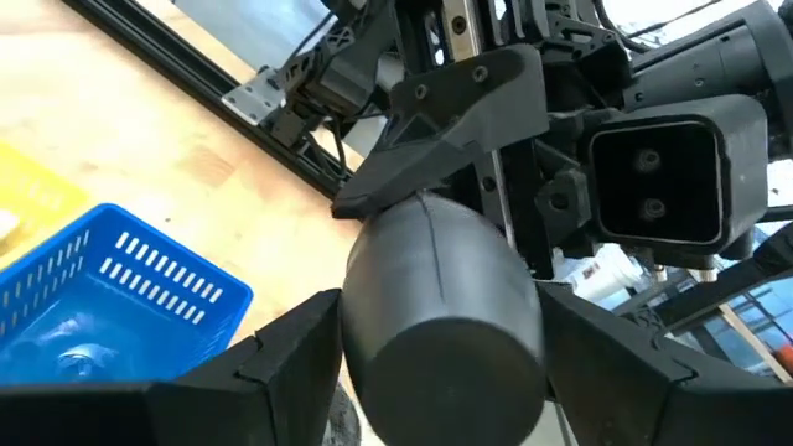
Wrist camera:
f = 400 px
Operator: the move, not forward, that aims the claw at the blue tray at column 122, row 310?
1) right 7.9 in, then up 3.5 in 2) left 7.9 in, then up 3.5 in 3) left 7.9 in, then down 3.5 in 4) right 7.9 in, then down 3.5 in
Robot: 3
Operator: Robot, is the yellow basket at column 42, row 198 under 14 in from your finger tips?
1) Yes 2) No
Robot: 1
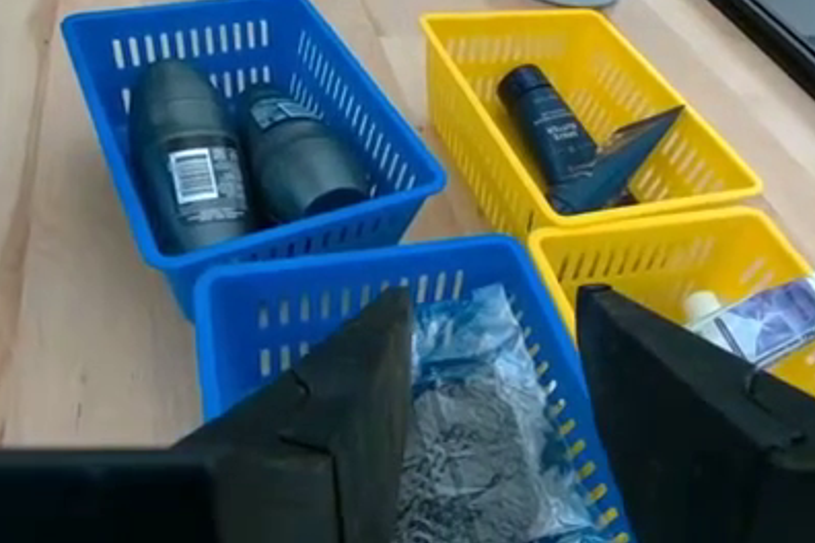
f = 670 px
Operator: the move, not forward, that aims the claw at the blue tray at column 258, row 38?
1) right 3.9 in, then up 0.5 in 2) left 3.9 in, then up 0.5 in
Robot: 2
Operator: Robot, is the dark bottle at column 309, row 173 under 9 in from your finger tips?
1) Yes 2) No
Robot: 1
